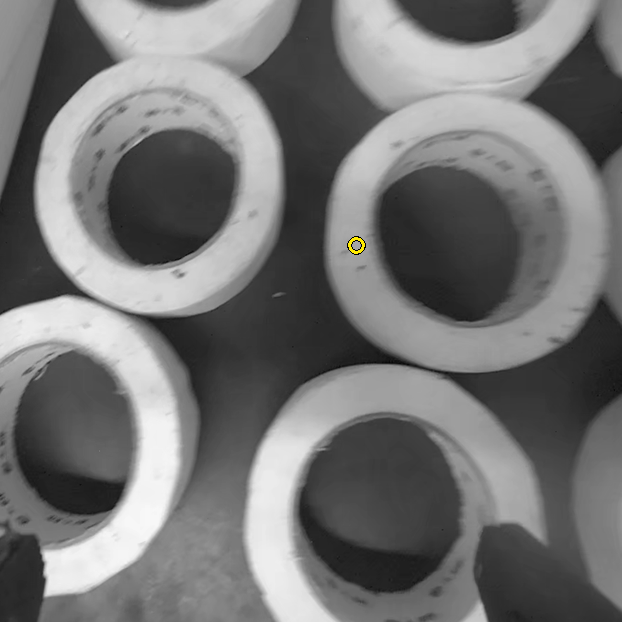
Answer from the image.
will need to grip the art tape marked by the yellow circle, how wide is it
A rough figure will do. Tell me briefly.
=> Roughly 121mm.
